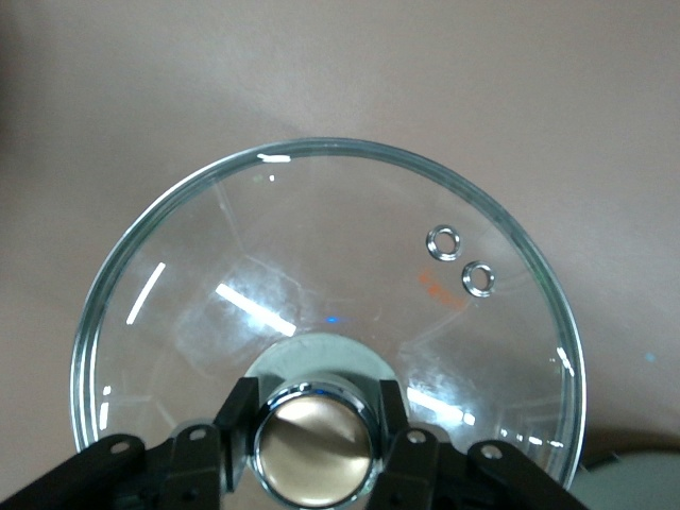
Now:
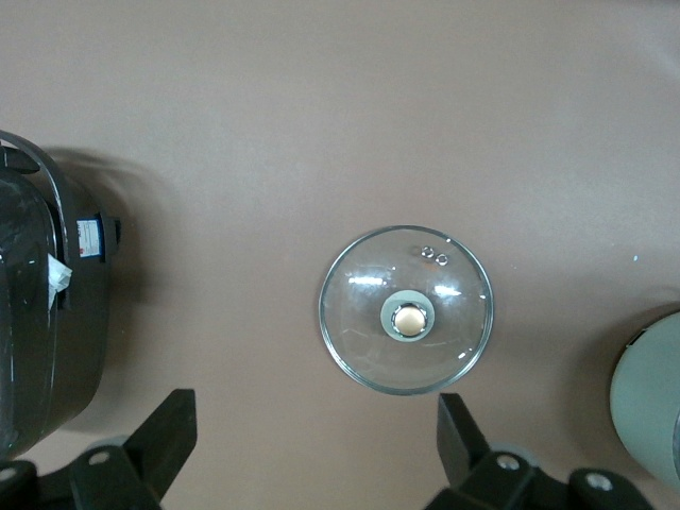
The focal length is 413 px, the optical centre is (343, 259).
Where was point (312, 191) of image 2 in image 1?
[235, 88]
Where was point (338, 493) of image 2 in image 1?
hidden
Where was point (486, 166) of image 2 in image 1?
[494, 145]
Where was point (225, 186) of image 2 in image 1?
[116, 33]
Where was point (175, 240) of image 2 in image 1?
[27, 86]
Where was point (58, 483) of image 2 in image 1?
on the gripper
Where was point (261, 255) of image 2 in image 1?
[138, 153]
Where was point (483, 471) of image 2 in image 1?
on the gripper
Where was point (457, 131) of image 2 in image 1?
[474, 75]
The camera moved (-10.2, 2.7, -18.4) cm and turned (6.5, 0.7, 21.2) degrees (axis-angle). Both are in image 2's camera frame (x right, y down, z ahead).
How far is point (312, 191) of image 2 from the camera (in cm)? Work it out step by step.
In image 1: (235, 88)
Lens distortion: small
With the camera's turn undone = (235, 88) rotated by (-6.5, -0.7, -21.2) degrees = (189, 188)
Disparity in x = 189 − 312 = -123 px
Pixels from centre = 189 − 343 = -154 px
Depth = (focal length × move right − pixels from centre × move ahead) ÷ disparity = (413 × (-10.2) − (-154) × (-18.4)) ÷ (-123) = (-4212.6 − 2833.6) ÷ (-123) = -7046.2 ÷ (-123) = 57.3 cm
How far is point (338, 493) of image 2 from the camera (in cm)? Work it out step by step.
In image 1: hidden, so can't triangulate
Depth ≈ 60.7 cm
